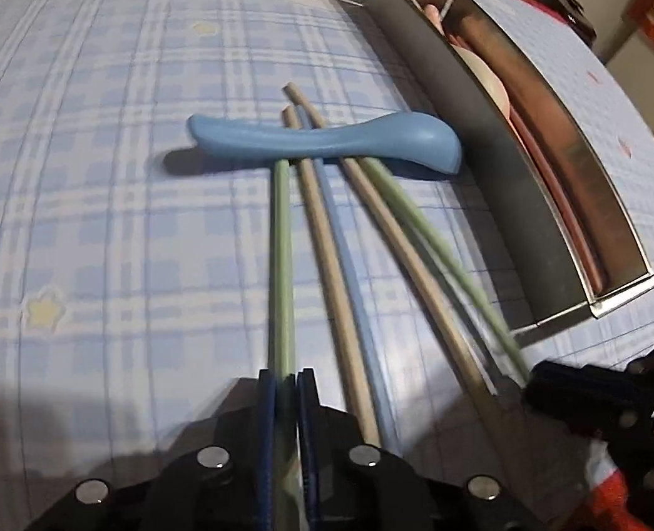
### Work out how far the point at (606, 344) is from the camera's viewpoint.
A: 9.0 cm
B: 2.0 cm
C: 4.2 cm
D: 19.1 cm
D

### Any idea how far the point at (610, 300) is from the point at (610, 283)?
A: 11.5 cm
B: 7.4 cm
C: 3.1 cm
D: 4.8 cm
B

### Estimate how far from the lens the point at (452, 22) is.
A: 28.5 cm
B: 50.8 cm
A

